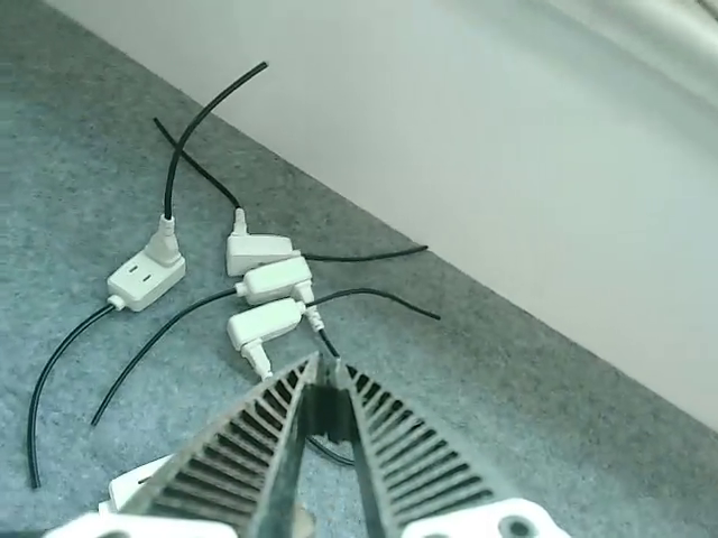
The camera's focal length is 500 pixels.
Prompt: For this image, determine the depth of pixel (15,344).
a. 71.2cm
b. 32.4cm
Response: b. 32.4cm

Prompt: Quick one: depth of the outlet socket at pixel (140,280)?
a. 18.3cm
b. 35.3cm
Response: b. 35.3cm

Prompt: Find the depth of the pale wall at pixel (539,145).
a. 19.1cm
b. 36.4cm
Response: b. 36.4cm

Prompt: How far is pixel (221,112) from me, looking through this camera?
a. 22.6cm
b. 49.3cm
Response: b. 49.3cm

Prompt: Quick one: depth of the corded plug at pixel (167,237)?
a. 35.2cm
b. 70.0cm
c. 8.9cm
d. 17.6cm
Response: a. 35.2cm

